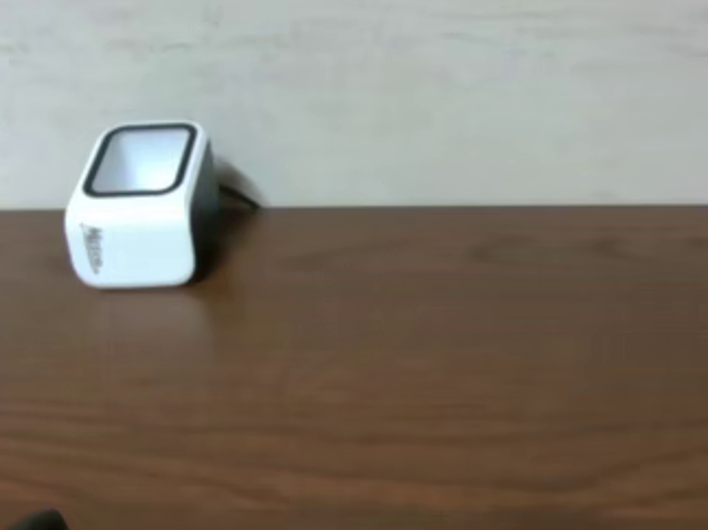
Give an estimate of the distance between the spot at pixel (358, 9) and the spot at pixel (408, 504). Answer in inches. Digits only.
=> 15.2
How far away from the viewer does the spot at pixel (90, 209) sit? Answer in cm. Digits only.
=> 50.7
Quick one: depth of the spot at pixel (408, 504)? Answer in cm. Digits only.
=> 31.5
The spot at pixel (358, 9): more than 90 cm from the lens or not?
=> Nope.
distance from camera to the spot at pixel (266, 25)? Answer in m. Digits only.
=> 0.571
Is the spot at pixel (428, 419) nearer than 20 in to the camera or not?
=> Yep.
